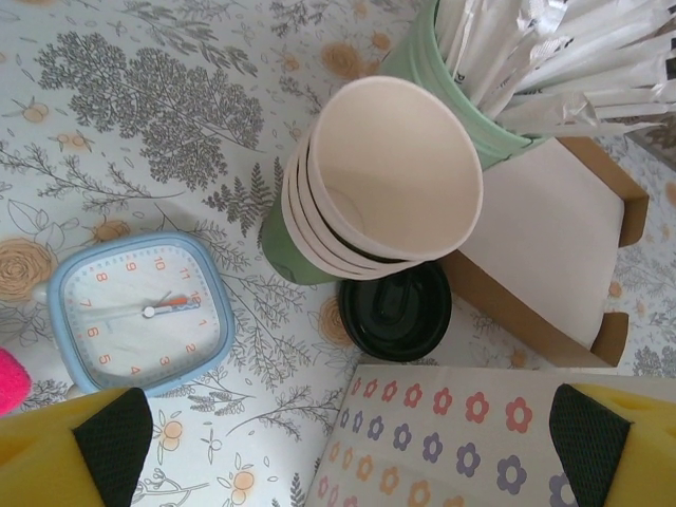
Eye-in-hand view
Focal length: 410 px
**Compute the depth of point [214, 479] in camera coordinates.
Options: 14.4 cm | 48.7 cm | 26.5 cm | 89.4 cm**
26.5 cm

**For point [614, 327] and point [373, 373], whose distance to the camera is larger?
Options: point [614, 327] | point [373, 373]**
point [614, 327]

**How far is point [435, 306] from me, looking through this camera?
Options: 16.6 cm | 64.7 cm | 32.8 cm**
32.8 cm

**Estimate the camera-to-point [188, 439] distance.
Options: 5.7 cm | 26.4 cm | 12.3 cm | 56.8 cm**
26.4 cm

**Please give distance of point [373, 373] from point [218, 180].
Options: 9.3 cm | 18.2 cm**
18.2 cm

